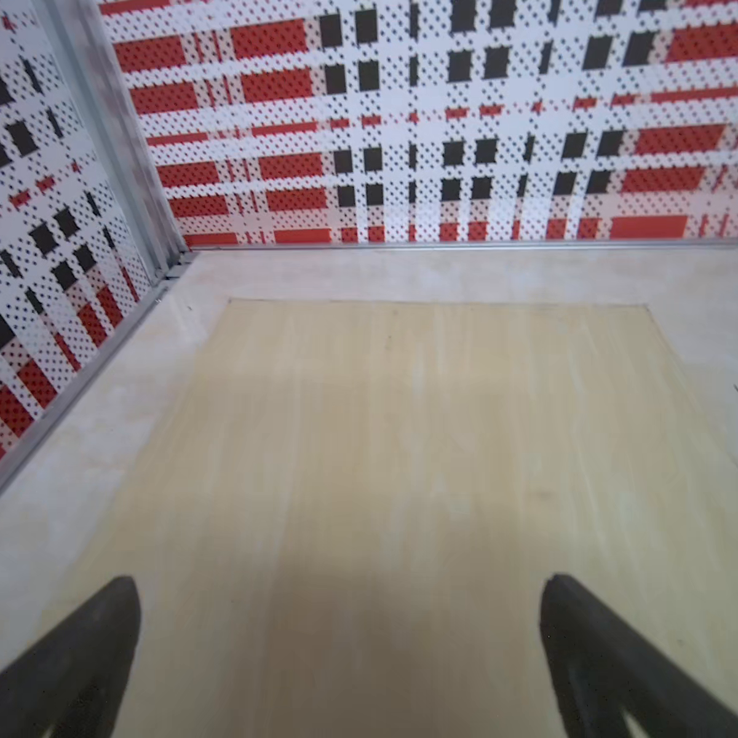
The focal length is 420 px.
[request] Teleop check — nudging the hand 20 centimetres forward, would it still be short of the pale wooden board near (391, 459)? Reply YES or NO.
[reply] NO
[request] My fingers vs the pale wooden board near (391, 459): how far apart, left to right? Roughly is fine. Spell it out.
[reply] right three centimetres
